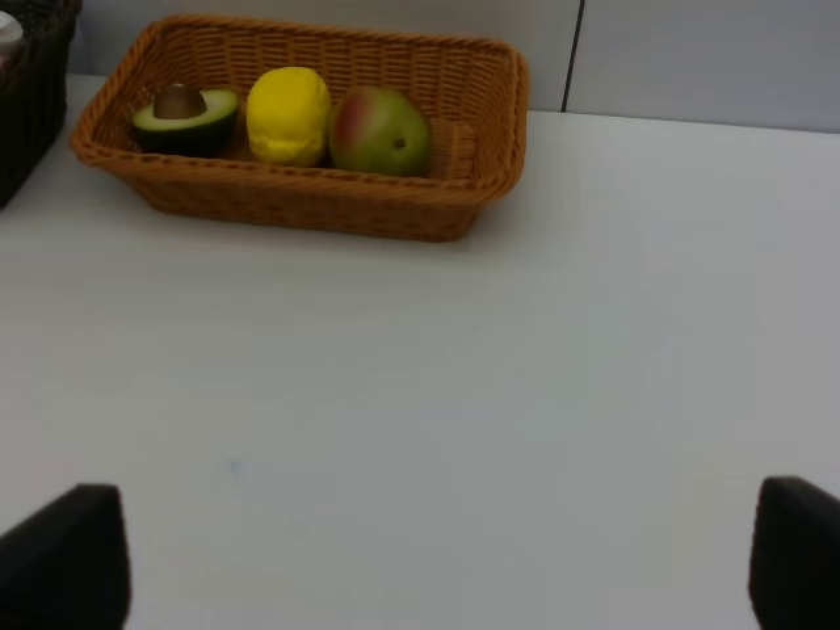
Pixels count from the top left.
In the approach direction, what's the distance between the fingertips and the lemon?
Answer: around 44 centimetres
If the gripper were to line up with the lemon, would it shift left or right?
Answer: left
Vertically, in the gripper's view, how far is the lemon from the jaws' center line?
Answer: up: 1 centimetre
